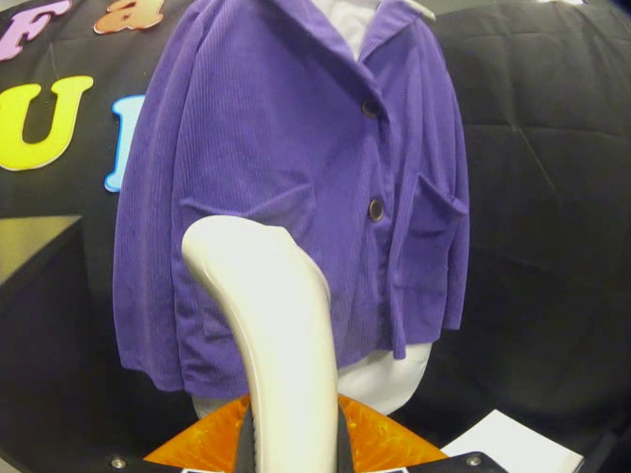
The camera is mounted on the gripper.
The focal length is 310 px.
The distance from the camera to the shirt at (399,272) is 339 millimeters.
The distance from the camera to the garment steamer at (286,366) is 107 millimeters.
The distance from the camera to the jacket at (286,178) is 289 millimeters.
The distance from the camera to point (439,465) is 60 millimeters.
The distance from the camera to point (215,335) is 276 millimeters.
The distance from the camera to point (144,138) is 253 millimeters.
